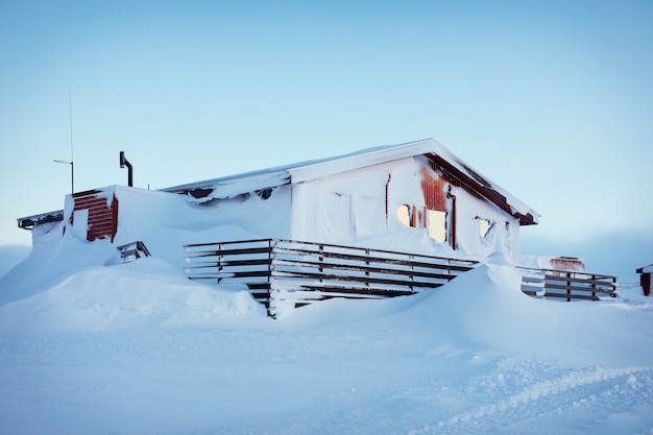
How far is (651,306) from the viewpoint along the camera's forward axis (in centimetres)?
2131

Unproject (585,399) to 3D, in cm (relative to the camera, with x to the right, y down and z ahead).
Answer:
(348, 243, 853)

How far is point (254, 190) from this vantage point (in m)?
20.2

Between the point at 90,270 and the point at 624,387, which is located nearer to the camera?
the point at 624,387

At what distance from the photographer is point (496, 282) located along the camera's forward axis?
15227 millimetres

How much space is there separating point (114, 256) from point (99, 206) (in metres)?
2.69

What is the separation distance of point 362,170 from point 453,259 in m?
4.43

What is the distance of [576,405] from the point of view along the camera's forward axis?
8.16 m

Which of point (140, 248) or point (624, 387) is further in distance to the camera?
point (140, 248)

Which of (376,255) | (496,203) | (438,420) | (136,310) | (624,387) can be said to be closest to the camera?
(438,420)

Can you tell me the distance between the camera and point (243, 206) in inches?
851

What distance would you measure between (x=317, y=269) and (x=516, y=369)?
908 centimetres

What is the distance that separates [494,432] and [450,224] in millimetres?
18900

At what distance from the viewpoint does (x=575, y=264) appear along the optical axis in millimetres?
29906

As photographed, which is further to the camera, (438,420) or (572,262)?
(572,262)

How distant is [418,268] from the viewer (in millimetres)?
19938

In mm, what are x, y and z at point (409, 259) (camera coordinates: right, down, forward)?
(2575, 1295, 19750)

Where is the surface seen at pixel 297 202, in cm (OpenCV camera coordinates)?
(-90, -46, 1988)

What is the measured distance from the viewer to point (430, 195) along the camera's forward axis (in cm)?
2452

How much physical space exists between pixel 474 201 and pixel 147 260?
1438cm

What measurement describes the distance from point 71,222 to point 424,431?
21749mm

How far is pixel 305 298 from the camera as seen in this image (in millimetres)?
15984

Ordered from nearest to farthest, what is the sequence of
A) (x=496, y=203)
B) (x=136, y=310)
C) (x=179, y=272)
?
(x=136, y=310)
(x=179, y=272)
(x=496, y=203)
